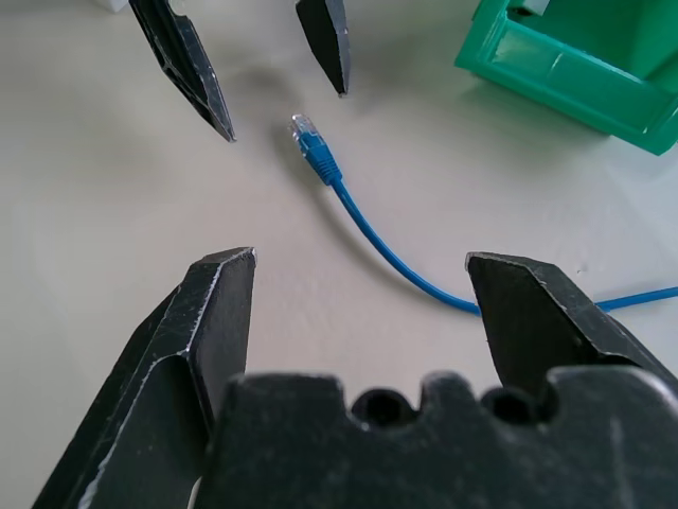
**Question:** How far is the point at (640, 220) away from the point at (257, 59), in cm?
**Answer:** 23.0 cm

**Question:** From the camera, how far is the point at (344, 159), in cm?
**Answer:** 21.7 cm

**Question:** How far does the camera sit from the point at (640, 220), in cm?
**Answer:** 23.0 cm

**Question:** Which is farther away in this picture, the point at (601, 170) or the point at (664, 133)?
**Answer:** The point at (601, 170)

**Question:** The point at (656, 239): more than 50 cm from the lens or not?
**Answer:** No

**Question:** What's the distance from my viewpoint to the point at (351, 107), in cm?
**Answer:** 22.8 cm

